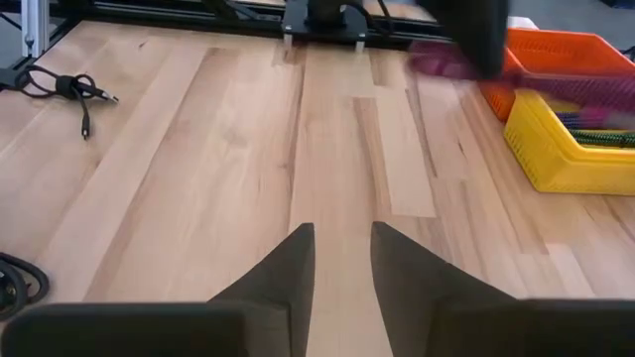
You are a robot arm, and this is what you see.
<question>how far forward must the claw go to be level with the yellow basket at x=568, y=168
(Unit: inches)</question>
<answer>about 6.9 inches</answer>
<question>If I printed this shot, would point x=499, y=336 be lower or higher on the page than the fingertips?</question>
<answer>lower</answer>
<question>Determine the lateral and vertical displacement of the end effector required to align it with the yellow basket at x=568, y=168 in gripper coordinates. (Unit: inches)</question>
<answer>8.5 inches to the right, then 1.3 inches down</answer>
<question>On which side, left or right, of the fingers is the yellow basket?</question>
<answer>right</answer>
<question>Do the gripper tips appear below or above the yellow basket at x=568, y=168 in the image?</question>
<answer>below</answer>
